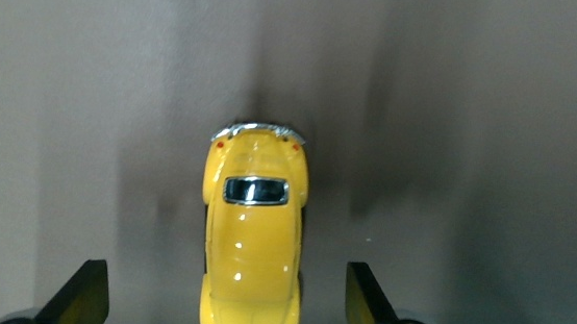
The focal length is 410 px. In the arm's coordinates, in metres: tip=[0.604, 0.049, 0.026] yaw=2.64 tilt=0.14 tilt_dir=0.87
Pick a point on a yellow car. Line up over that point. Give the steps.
Yellow car: at (256, 174)
Going straight down, the gripper lands at: (228, 269)
Error right in the image: about 0.012 m
Error up in the image: about 0.041 m
Image right, in the arm's axes = (cos(yaw), sin(yaw)) = (cos(2.64), sin(2.64)) = (-0.877, 0.481)
Image up, in the arm's axes = (-sin(yaw), cos(yaw)) = (-0.481, -0.877)
Move = error right * image right + error up * image up = 0.012 * (-0.877, 0.481) + 0.041 * (-0.481, -0.877) = (-0.030, -0.030) m
Goal = tip + move = (0.604, 0.049) + (-0.030, -0.030) = (0.574, 0.019) m
Distance to move = sqrt((-0.030)^2 + (-0.030)^2) = 0.042 m
Lined up to begin with (within 0.02 m)? 0.042 >= 0.02, so no
